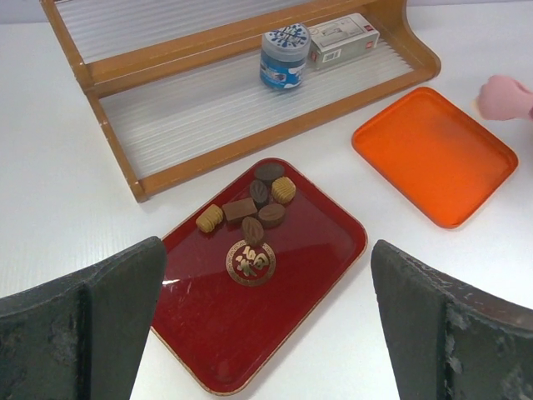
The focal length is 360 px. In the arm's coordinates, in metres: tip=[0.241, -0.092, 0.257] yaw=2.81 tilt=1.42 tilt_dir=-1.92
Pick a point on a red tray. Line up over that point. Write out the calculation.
Red tray: pixel (224, 322)
Going straight down, the gripper lands at: (245, 343)
Gap right in the image ≈ -0.023 m
Gap up in the image ≈ 0.018 m
Image right, in the arm's axes = (cos(yaw), sin(yaw)) = (cos(2.81), sin(2.81)) = (-0.946, 0.326)
Image up, in the arm's axes = (-sin(yaw), cos(yaw)) = (-0.326, -0.946)
Move = gap right × image right + gap up × image up = -0.023 × (-0.946, 0.326) + 0.018 × (-0.326, -0.946) = (0.016, -0.025) m
New position = tip + move = (0.241, -0.092) + (0.016, -0.025) = (0.257, -0.117) m
Length of the move = √(0.016² + (-0.025)²) = 0.030 m
Lined up before moving (within 0.02 m)? 0.030 ≥ 0.02, so no
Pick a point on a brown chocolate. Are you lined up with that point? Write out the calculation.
Brown chocolate: pixel (271, 214)
Going straight down, the gripper lands at: (245, 343)
Gap right in the image ≈ 0.020 m
Gap up in the image ≈ 0.139 m
Image right, in the arm's axes = (cos(yaw), sin(yaw)) = (cos(2.81), sin(2.81)) = (-0.946, 0.326)
Image up, in the arm's axes = (-sin(yaw), cos(yaw)) = (-0.326, -0.946)
Move = gap right × image right + gap up × image up = 0.020 × (-0.946, 0.326) + 0.139 × (-0.326, -0.946) = (-0.064, -0.125) m
New position = tip + move = (0.241, -0.092) + (-0.064, -0.125) = (0.177, -0.217) m
Length of the move = √((-0.064)² + (-0.125)²) = 0.140 m
Lined up (within 0.02 m)? 0.140 ≥ 0.02, so no
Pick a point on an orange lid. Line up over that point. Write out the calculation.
Orange lid: pixel (430, 149)
Going straight down, the gripper lands at: (245, 343)
Gap right in the image ≈ 0.247 m
Gap up in the image ≈ 0.268 m
Image right, in the arm's axes = (cos(yaw), sin(yaw)) = (cos(2.81), sin(2.81)) = (-0.946, 0.326)
Image up, in the arm's axes = (-sin(yaw), cos(yaw)) = (-0.326, -0.946)
Move = gap right × image right + gap up × image up = 0.247 × (-0.946, 0.326) + 0.268 × (-0.326, -0.946) = (-0.321, -0.173) m
New position = tip + move = (0.241, -0.092) + (-0.321, -0.173) = (-0.080, -0.265) m
Length of the move = √((-0.321)² + (-0.173)²) = 0.365 m
Lined up before moving (within 0.02 m)? 0.365 ≥ 0.02, so no
